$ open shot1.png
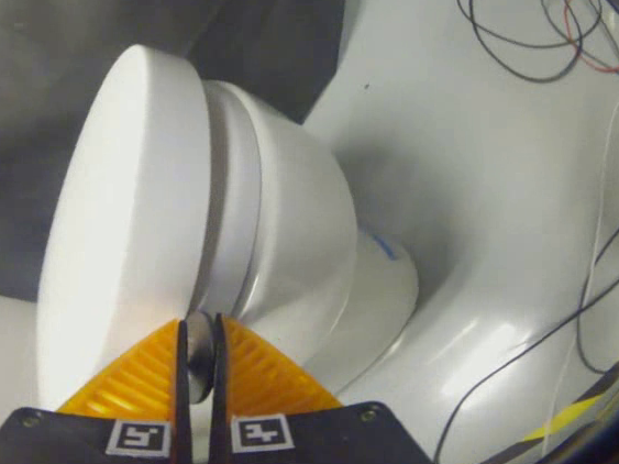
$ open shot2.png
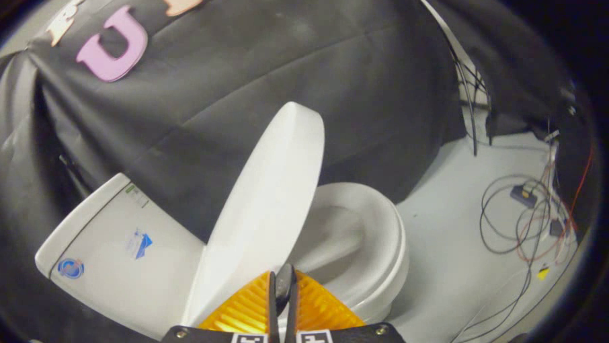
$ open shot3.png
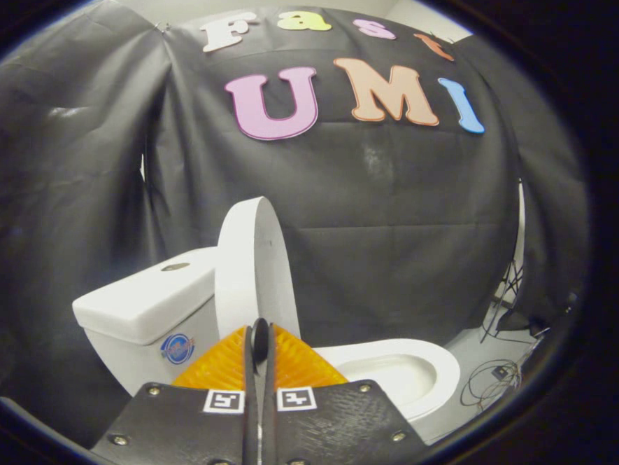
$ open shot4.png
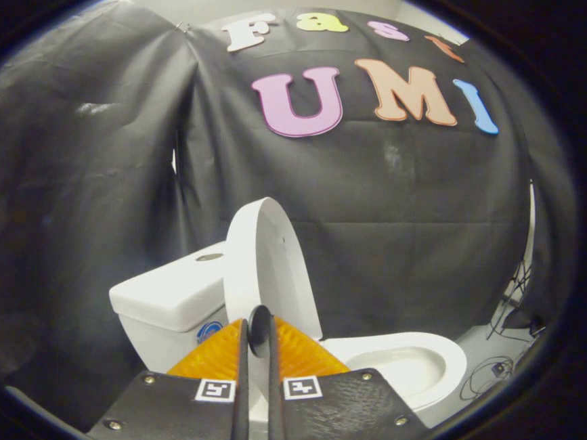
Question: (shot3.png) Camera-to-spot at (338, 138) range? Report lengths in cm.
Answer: 70.4 cm from the camera.

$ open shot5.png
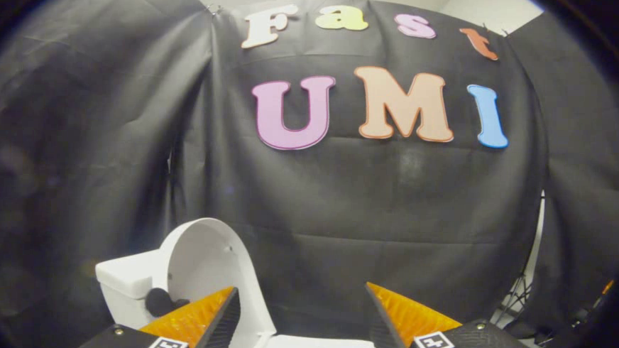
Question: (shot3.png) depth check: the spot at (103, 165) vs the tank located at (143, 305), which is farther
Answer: The spot at (103, 165) is more distant.

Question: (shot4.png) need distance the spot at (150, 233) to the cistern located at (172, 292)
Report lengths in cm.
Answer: Around 44.5 cm.

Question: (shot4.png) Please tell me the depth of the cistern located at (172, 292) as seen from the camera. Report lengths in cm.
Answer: Approximately 18.2 cm.

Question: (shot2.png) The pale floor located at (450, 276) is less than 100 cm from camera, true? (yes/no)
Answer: Yes

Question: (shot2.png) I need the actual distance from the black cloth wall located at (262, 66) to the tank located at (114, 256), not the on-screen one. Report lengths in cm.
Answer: 67.9 cm

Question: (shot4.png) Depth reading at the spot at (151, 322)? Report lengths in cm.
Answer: It's about 16.5 cm away.

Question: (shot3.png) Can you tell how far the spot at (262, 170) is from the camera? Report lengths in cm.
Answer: Roughly 72.8 cm.

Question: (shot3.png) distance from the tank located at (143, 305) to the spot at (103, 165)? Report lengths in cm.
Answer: roughly 53.4 cm

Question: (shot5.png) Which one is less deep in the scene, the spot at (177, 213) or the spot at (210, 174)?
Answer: the spot at (177, 213)

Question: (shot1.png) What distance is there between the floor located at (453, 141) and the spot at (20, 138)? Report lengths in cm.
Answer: Straight line: 78.0 cm.

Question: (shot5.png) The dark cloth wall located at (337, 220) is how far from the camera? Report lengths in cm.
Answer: The depth is 78.6 cm.

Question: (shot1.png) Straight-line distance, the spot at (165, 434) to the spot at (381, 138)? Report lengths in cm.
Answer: 65.1 cm

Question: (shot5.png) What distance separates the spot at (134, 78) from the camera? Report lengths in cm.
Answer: Roughly 58.2 cm from the viewpoint.

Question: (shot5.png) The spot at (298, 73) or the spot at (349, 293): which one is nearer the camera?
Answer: I'd say the spot at (349, 293).

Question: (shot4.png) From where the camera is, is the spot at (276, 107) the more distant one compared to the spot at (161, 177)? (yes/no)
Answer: Yes

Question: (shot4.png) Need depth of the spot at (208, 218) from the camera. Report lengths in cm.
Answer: Looks like 68.8 cm.

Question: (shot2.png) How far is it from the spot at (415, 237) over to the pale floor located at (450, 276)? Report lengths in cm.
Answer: Approximately 22.1 cm.

